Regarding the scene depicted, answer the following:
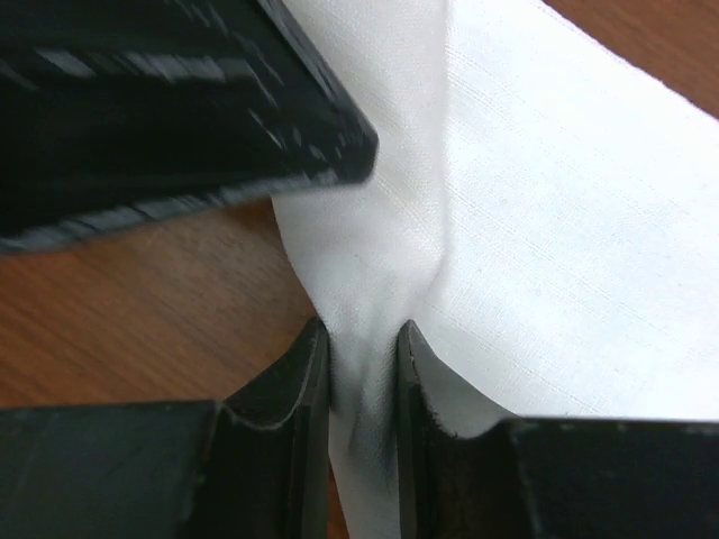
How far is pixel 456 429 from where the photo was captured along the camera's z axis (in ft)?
0.20

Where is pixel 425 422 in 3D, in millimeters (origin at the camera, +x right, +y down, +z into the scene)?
(10, 25, 77)

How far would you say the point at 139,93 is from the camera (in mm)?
67

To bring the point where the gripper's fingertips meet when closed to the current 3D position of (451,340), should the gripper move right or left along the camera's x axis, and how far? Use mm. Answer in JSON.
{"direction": "right", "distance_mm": 31}

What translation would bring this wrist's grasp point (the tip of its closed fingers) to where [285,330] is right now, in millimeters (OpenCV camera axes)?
(-29, 2, 12)

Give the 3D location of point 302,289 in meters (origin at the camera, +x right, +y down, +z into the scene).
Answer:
(-0.024, 0.005, 0.160)

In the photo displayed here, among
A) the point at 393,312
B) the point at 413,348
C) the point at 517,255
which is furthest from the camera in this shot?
the point at 517,255

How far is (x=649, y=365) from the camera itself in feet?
0.53

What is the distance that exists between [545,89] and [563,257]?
0.196ft

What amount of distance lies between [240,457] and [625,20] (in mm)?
184

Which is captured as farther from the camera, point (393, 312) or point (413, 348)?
point (393, 312)

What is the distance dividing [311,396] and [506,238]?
0.10 m

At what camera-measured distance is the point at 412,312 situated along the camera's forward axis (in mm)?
146

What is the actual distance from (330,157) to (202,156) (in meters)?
0.03

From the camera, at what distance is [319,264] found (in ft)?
0.47

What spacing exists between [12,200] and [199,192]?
0.087 ft

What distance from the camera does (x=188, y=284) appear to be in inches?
6.32

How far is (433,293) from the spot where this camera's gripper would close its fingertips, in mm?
29

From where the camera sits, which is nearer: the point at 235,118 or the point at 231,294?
the point at 235,118

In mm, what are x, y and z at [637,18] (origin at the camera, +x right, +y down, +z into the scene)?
(94, -90, 152)

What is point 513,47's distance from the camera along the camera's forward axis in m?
0.15

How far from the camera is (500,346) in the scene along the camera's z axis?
16.0 centimetres

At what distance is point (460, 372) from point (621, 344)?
6.0 centimetres

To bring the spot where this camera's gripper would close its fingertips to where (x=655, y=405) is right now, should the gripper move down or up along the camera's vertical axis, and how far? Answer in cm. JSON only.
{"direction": "down", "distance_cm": 3.0}

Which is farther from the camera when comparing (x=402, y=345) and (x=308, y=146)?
(x=402, y=345)

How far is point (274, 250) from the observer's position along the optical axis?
15.9 centimetres

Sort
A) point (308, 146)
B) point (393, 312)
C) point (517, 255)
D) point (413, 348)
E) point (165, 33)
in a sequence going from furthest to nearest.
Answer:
point (517, 255)
point (393, 312)
point (413, 348)
point (308, 146)
point (165, 33)
